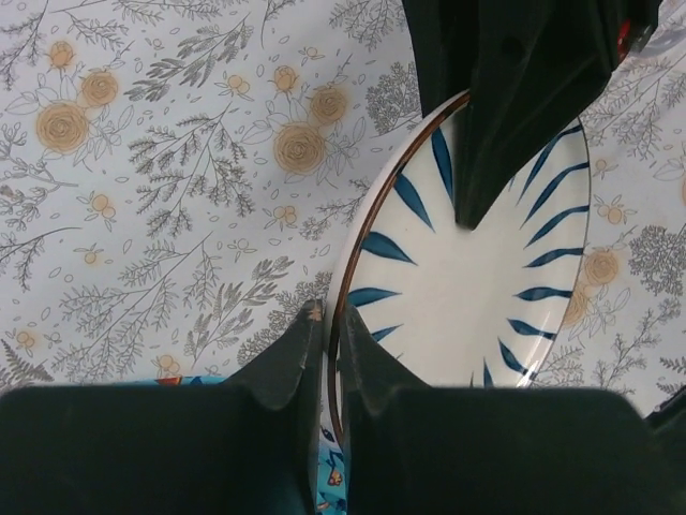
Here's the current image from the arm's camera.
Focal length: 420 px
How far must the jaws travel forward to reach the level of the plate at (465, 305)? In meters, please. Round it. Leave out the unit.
0.04

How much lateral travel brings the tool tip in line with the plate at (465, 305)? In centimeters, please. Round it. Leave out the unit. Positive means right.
+7

